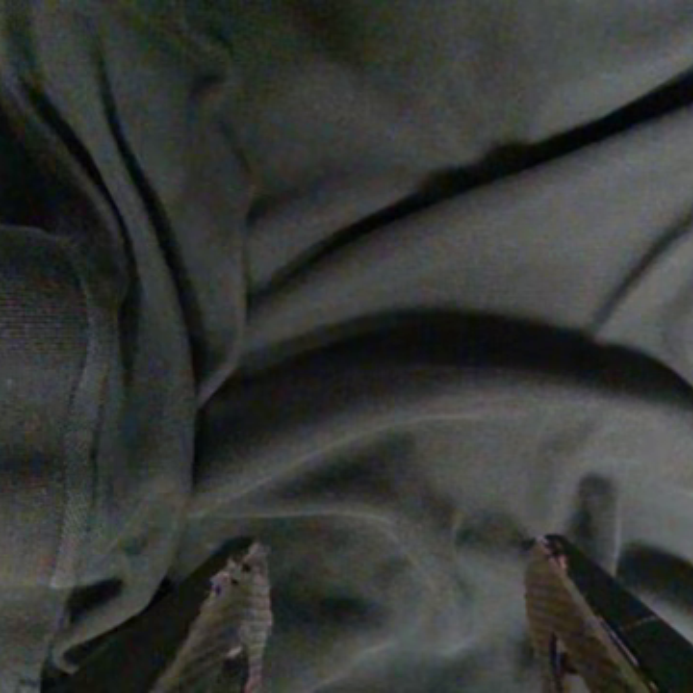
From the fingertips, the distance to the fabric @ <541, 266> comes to 133 mm.
